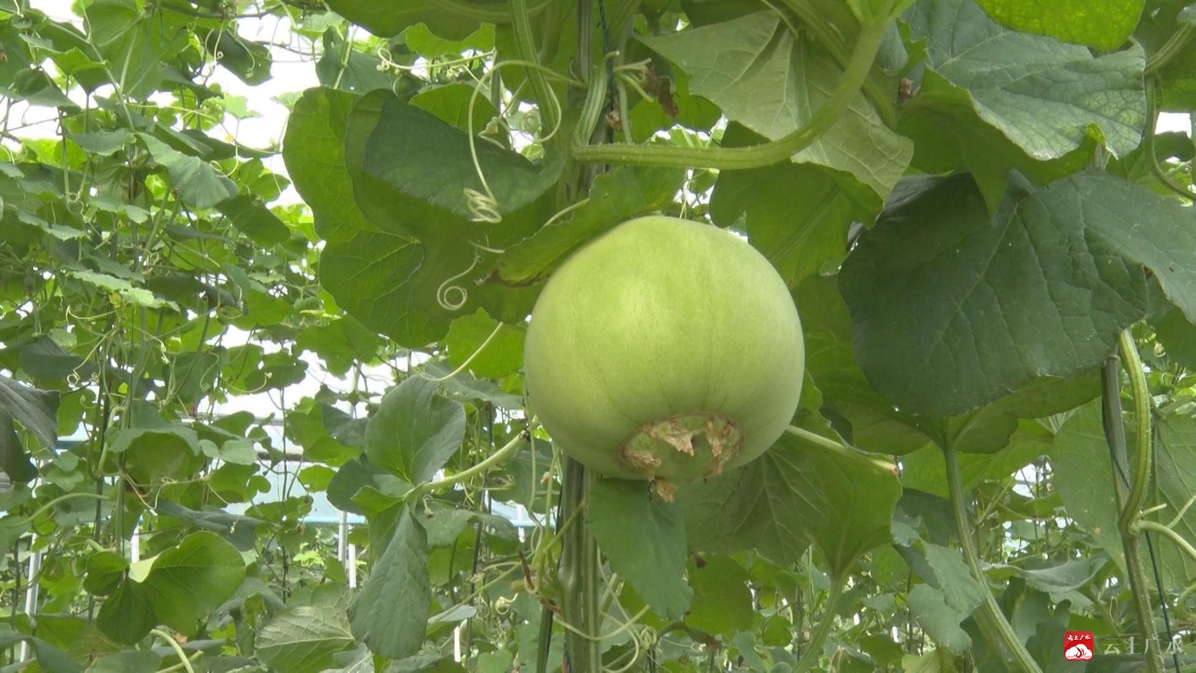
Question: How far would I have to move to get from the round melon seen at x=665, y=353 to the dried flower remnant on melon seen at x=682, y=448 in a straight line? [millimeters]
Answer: Approximately 59 mm.

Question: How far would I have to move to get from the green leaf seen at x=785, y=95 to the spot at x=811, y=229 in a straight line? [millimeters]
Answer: Approximately 182 mm.

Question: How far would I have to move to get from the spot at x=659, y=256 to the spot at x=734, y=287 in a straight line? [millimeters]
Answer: Approximately 42 mm.

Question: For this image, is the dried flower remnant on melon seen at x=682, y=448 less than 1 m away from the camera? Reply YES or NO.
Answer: YES

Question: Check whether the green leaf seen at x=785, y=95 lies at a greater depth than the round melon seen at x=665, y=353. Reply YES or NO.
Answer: YES

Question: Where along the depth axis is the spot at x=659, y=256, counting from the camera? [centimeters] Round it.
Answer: I'd say 79 cm.

